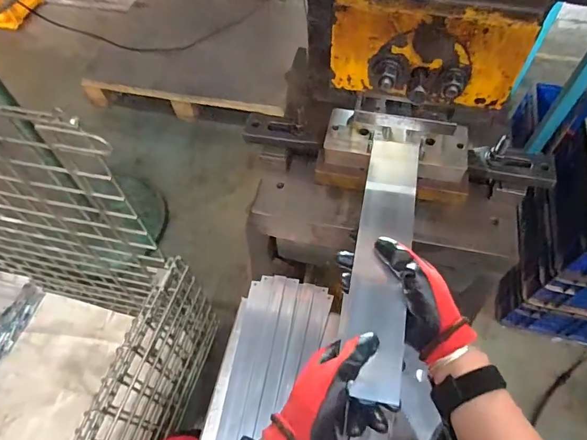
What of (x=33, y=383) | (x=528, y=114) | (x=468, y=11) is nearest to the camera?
(x=468, y=11)

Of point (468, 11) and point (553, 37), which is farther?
point (553, 37)

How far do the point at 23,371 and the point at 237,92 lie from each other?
1.033 m

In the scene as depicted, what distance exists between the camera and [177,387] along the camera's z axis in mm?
893

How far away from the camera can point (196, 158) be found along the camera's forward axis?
5.031 ft

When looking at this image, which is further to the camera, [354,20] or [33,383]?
[33,383]

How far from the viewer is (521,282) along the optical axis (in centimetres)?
106.7

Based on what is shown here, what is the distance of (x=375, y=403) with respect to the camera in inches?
15.40

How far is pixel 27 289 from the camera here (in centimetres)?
107.5

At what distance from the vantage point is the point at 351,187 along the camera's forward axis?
0.584m

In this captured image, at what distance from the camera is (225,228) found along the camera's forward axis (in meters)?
1.383

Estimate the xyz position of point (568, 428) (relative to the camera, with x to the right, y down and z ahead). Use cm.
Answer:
(63.7, 48.4, 94.1)

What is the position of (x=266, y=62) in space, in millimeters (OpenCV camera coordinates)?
(-91, -533, 1413)

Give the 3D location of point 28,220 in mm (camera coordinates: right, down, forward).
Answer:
(-484, 1, 784)

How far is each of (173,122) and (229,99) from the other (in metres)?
0.233

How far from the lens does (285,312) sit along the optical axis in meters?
0.645

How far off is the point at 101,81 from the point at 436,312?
1.592 meters

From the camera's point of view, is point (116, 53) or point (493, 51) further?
point (116, 53)

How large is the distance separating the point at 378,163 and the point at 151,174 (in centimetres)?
120.4

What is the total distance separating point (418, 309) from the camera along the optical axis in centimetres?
41.8

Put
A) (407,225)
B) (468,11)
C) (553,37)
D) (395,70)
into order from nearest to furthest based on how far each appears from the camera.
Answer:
(468,11) < (395,70) < (407,225) < (553,37)

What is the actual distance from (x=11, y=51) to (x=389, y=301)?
7.243 feet

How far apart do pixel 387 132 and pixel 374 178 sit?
3.06 inches
